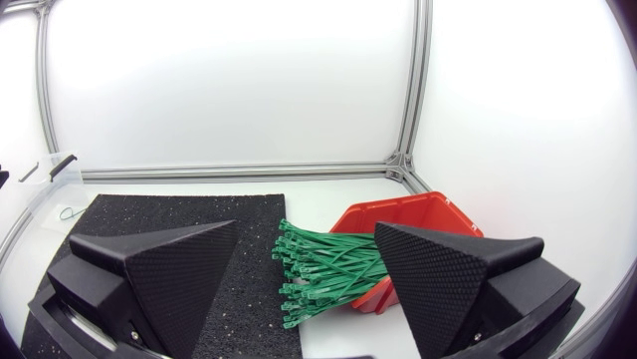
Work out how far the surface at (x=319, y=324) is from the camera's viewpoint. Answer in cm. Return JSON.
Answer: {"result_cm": 27.7}
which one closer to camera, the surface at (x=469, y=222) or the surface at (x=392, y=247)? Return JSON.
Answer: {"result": "surface at (x=392, y=247)"}
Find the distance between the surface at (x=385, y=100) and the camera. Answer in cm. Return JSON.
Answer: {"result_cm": 60.6}
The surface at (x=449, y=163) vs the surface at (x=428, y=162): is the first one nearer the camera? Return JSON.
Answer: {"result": true}
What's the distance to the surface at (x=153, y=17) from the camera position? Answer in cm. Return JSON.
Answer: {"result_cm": 39.3}
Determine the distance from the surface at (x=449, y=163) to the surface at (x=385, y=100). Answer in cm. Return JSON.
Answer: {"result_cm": 25.5}
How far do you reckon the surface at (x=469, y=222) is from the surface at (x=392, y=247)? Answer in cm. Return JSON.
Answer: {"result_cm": 31.9}
